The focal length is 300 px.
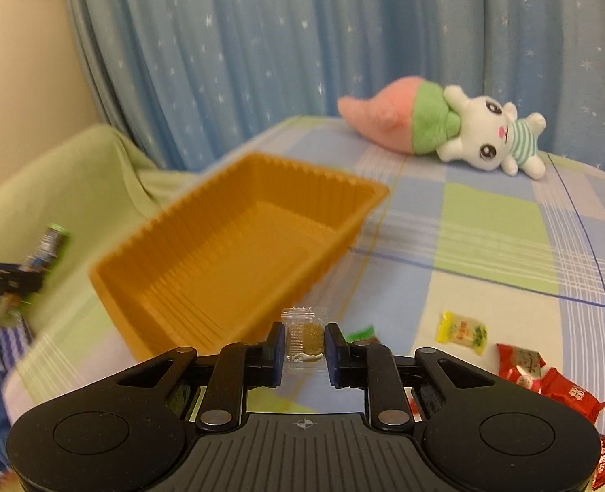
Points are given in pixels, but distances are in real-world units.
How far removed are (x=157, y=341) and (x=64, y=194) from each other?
105.9 cm

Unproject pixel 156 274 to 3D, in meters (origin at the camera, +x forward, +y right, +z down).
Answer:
(0.331, -0.175, 0.033)

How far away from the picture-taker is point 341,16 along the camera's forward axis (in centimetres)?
55.2

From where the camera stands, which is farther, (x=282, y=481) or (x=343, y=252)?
(x=343, y=252)

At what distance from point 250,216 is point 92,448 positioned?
0.38m

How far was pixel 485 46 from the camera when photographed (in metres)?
0.43

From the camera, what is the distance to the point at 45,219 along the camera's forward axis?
2.731 feet

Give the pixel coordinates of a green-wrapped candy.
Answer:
(362, 334)

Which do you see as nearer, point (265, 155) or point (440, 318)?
point (440, 318)

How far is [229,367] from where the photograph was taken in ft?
0.25

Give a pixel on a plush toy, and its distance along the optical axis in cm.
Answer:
(447,129), 40.3 cm

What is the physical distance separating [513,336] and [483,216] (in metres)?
0.18

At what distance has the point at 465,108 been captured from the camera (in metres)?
0.38

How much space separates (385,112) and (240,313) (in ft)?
1.14

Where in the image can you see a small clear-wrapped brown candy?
(305, 336)

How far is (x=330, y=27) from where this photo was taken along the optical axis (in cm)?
58.5

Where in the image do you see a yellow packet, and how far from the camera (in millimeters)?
(461, 332), 221 millimeters

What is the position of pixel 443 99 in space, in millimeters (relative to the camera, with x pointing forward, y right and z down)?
(402, 222, -235)

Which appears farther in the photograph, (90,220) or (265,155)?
(90,220)

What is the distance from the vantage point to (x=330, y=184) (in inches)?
13.09

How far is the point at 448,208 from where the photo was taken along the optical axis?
35.5cm
